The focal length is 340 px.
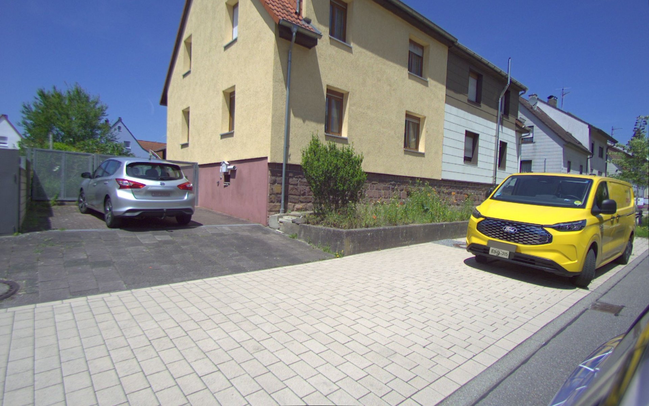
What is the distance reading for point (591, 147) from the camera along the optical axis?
104 ft

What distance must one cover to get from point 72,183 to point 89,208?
210 cm

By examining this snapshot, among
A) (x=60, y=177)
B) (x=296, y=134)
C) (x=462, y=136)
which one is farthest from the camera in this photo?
(x=462, y=136)

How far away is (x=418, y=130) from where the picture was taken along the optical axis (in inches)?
542

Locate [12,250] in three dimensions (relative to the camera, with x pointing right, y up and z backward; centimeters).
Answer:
(-475, -76, -518)

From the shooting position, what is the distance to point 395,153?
1235 centimetres

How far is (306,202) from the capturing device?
9.88 meters

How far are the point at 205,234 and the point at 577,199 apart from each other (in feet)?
24.6

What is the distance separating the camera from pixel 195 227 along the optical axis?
7926 millimetres

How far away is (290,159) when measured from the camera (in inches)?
369

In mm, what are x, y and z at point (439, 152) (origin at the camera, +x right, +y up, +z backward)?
(5051, 1920, -14217)

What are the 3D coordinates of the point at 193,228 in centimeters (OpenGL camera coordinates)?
(-295, -67, -784)

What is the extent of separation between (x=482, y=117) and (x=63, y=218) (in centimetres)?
1721

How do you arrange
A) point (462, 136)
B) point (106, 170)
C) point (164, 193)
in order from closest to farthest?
point (164, 193) → point (106, 170) → point (462, 136)

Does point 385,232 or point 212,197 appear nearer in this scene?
point 385,232

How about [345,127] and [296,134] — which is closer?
[296,134]

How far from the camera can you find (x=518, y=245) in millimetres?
6633

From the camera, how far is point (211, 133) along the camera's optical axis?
11.9 meters

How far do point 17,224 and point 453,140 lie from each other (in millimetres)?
14819

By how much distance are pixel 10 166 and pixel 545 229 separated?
910cm

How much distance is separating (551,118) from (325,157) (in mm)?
31653

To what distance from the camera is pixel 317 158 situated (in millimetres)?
8138

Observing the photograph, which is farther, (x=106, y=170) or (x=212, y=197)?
(x=212, y=197)
